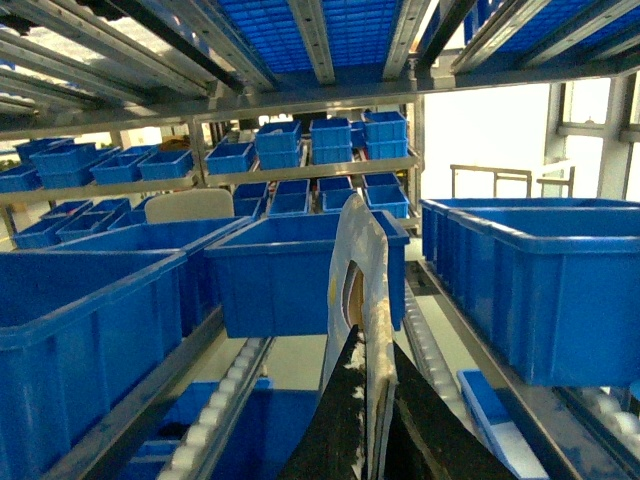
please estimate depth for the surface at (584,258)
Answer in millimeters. About 426 mm from the camera.
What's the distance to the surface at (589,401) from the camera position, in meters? Approximately 0.459 m.
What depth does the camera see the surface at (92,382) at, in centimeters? 43.6 cm, roughly.
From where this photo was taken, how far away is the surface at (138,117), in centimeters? Around 107.0 cm.
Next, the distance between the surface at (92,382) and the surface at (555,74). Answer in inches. I'd say 44.7 in.
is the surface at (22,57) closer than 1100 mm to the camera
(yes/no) Yes
